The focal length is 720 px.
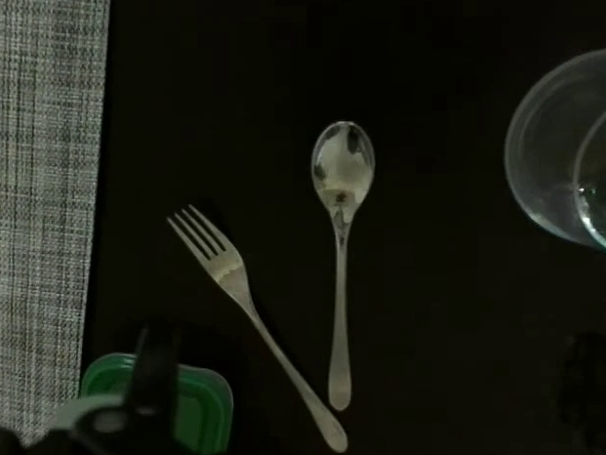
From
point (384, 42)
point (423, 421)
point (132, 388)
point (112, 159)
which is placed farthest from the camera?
point (423, 421)

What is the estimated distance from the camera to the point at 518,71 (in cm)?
38.4

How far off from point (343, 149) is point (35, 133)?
0.560ft

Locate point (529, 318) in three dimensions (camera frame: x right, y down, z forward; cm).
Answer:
(12.7, 5.2, 41.8)

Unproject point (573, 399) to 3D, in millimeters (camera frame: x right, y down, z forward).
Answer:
(59, 38, 162)

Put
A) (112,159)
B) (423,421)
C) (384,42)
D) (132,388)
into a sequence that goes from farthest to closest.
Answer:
(423,421) > (112,159) > (384,42) > (132,388)

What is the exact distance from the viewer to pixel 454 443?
1.440 ft

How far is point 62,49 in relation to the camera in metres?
0.380

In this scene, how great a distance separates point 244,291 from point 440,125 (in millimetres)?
142

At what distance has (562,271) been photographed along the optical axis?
1.345ft

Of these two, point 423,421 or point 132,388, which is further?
point 423,421

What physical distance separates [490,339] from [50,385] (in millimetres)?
269

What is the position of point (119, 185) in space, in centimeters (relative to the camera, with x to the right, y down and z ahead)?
(-10.7, -2.5, 41.1)

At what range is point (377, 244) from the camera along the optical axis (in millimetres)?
411

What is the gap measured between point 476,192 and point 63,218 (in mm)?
232

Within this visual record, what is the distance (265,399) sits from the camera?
0.438 m

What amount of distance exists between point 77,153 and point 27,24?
7.2cm

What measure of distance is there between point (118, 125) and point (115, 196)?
0.136 feet

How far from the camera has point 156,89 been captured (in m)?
0.397

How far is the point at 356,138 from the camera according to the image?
0.395 m

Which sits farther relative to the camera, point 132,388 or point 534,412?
point 534,412

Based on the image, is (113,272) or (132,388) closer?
(132,388)

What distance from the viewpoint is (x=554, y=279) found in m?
0.411
